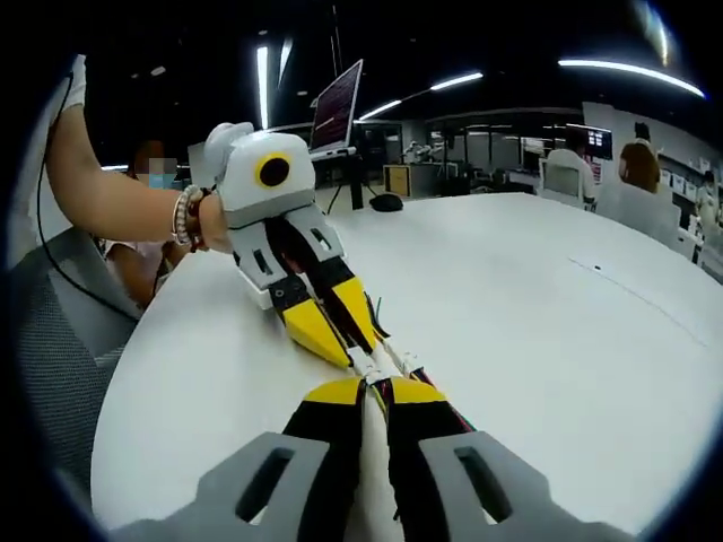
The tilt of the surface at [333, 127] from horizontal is 75°.
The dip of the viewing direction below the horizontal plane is 26°.
